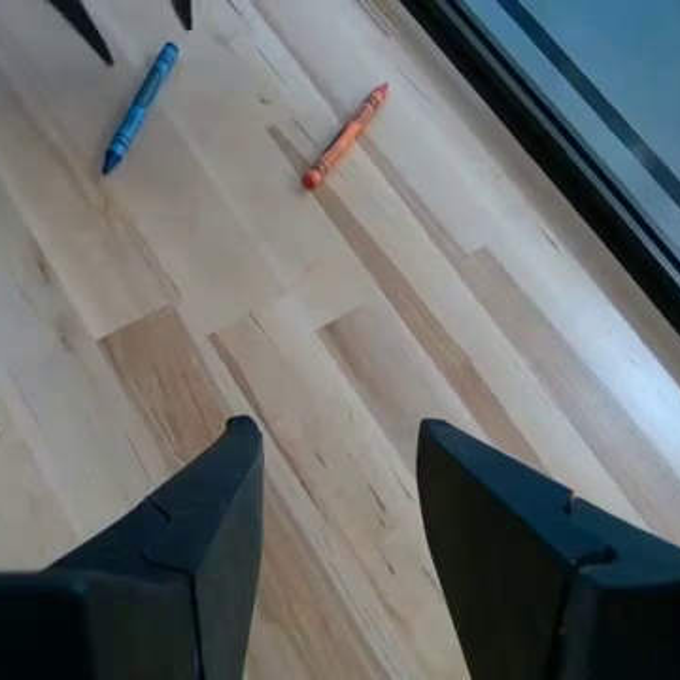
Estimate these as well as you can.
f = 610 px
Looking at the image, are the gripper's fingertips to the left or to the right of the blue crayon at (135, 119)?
right
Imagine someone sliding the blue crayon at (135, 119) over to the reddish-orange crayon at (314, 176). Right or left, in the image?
right
